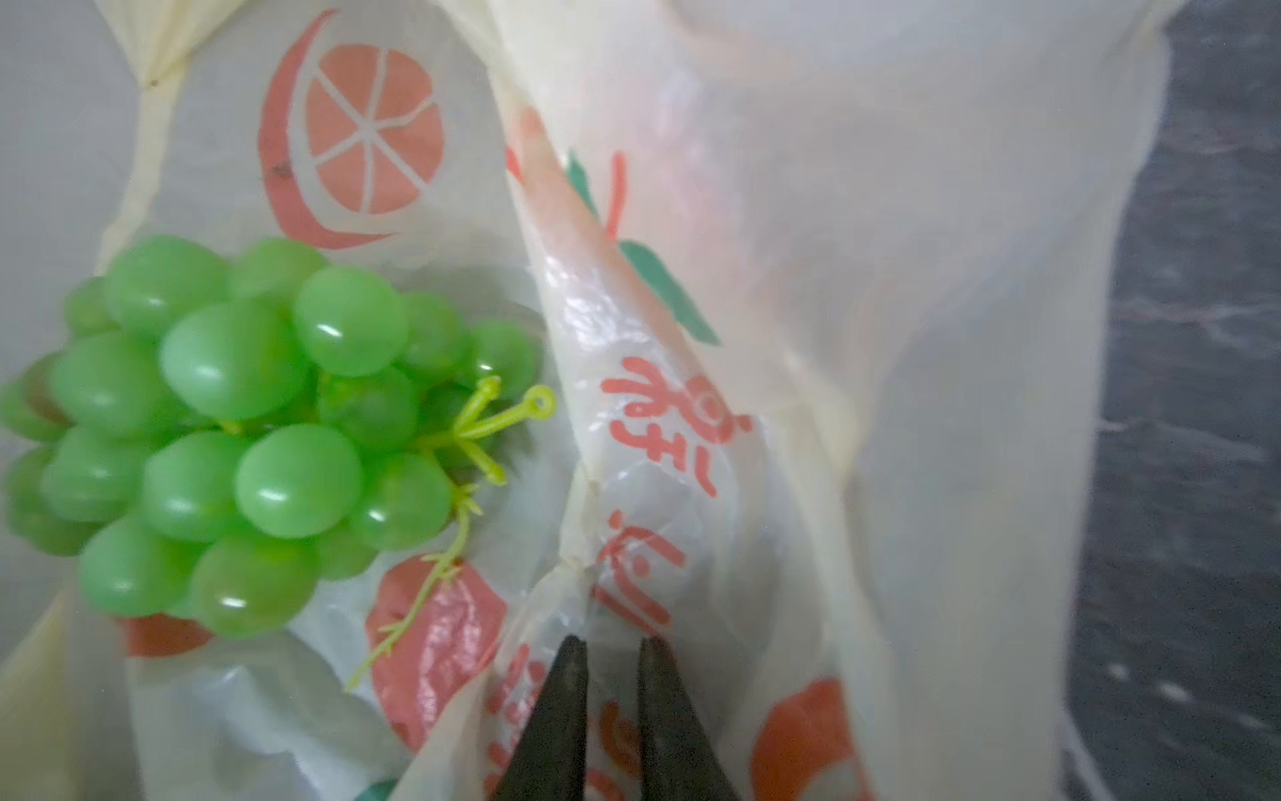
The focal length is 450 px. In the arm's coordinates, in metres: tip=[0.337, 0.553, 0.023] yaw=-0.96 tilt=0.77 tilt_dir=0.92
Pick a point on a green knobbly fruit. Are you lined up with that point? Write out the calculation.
Green knobbly fruit: pixel (167, 276)
Spot straight below the gripper: (608, 656)
Error right in the picture ≈ -0.089 m
Error up in the picture ≈ 0.076 m
Picture right, in the arm's axes = (cos(yaw), sin(yaw)) = (cos(-0.96), sin(-0.96)) = (0.574, -0.819)
Picture up, in the arm's axes = (-sin(yaw), cos(yaw)) = (0.819, 0.574)
Move = error right · picture right + error up · picture up = -0.089 · (0.574, -0.819) + 0.076 · (0.819, 0.574) = (0.011, 0.117) m
New position = tip + move = (0.337, 0.553) + (0.011, 0.117) = (0.348, 0.670) m
Distance to move = √(0.011² + 0.117²) = 0.118 m
Lined up (within 0.02 m)? 0.118 ≥ 0.02, so no
